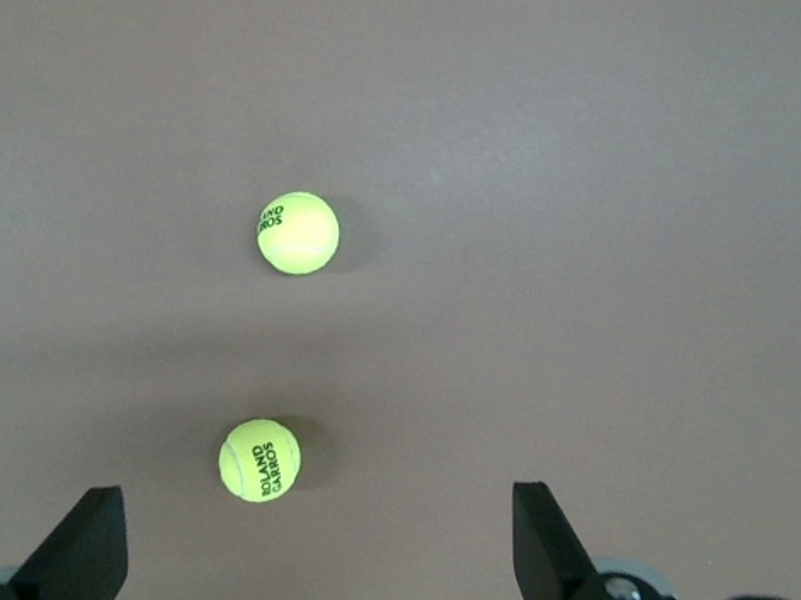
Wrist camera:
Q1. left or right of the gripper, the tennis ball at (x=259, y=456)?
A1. Left

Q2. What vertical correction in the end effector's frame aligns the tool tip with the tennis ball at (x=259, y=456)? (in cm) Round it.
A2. 14 centimetres down

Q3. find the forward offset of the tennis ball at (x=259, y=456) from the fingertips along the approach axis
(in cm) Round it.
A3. Around 35 centimetres

